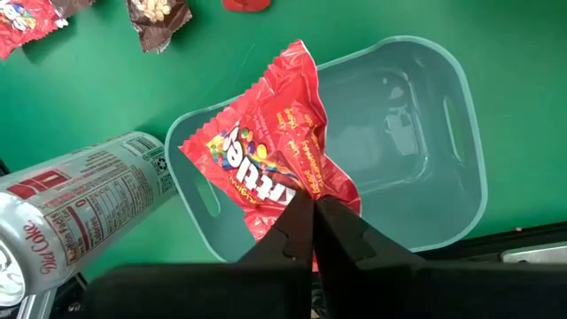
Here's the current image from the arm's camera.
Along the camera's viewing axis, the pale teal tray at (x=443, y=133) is 178 millimetres out.
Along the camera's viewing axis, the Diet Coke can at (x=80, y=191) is 157 millimetres out.
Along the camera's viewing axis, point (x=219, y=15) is 189 millimetres out.
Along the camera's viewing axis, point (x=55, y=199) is 146 millimetres out.
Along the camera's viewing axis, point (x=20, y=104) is 260 millimetres out.
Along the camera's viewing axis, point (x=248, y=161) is 110 millimetres out.
